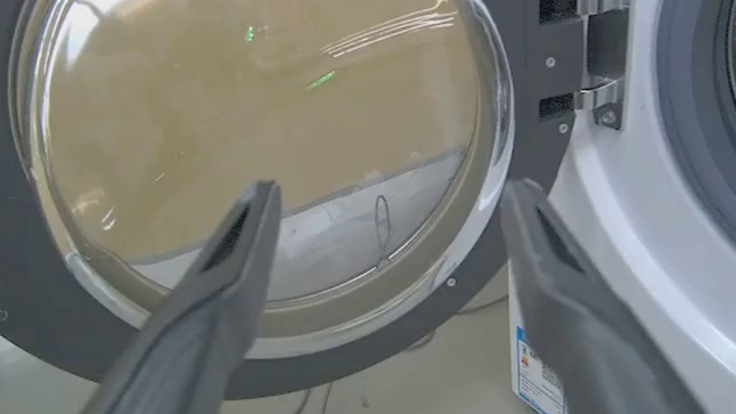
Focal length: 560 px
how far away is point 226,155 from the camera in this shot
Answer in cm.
32.9 centimetres
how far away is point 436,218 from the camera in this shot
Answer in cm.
36.7 centimetres
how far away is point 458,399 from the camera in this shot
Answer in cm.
75.7 centimetres
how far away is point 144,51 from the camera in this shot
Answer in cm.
30.6 centimetres
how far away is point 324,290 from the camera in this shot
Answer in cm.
36.6 centimetres
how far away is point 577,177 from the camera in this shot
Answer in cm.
48.5 centimetres
